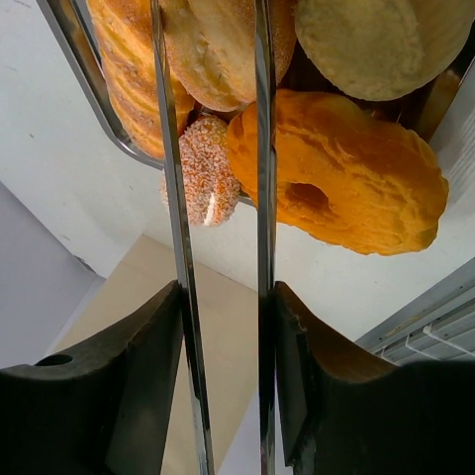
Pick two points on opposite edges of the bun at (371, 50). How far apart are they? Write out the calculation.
Real size ~ 5.7 cm
Edges: (304, 50), (460, 50)
Size in the image = 460 - 304 = 156 px
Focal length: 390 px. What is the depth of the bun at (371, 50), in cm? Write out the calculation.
Depth = focal length * real size / size in the image = 390 * 5.7 / 156 = 14.2 cm
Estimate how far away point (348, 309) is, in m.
0.484
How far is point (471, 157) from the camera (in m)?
0.212
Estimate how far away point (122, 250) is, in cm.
75.7
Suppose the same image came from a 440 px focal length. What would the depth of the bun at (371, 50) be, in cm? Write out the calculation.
Depth = focal length * real size / size in the image = 440 * 5.7 / 156 = 16.1 cm
